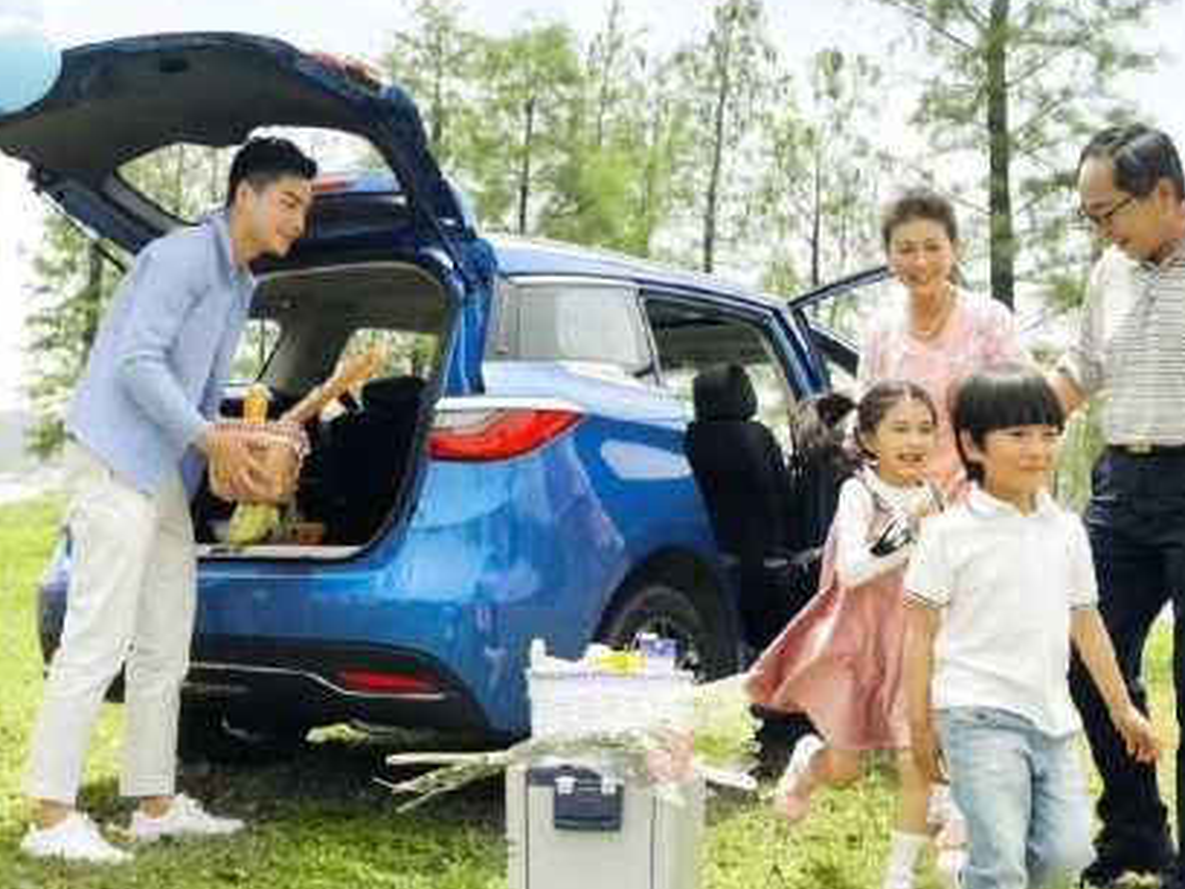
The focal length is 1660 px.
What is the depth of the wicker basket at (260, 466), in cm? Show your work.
Edge pixels: (204, 454), (303, 454)
Physical span: about 26.4 cm
Span in the image = 303 - 204 = 99 px
Distance = focal length * physical span / span in the image = 1660 * 26.4 / 99 = 442.7 cm
